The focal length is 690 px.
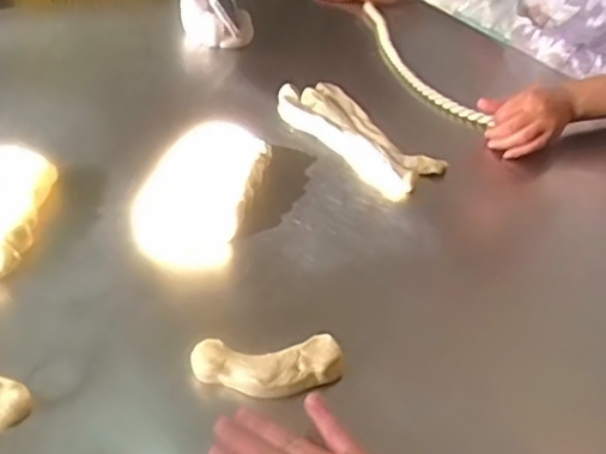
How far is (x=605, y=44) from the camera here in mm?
1113

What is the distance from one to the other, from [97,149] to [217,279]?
0.833ft

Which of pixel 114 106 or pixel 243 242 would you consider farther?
pixel 114 106

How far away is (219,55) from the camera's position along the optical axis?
1.09m

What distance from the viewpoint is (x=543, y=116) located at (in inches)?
34.43

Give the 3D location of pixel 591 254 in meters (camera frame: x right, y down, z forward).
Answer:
(0.461, 0.044, 1.105)

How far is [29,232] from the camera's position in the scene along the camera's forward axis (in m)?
0.72

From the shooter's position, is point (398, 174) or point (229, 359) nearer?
point (229, 359)

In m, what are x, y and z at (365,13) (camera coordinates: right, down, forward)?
(0.112, -0.380, 1.232)

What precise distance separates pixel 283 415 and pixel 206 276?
21.0 centimetres

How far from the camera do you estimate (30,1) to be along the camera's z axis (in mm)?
1906

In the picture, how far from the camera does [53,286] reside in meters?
0.69

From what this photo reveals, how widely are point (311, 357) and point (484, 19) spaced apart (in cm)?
139.4

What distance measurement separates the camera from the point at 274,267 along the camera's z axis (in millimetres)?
761

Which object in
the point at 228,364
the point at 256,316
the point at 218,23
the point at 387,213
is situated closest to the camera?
the point at 228,364

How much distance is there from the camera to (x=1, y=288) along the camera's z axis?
69.0 centimetres

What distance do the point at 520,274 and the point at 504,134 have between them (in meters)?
0.32

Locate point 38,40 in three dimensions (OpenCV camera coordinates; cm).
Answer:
(-39.9, -28.2, 104.9)

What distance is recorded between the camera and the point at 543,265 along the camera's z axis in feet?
3.74

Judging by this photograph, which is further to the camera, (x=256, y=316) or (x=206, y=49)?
(x=206, y=49)

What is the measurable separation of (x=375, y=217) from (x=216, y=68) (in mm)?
426

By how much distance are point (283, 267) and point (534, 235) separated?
505mm

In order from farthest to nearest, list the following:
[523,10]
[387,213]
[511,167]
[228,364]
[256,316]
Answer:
[523,10]
[511,167]
[387,213]
[256,316]
[228,364]
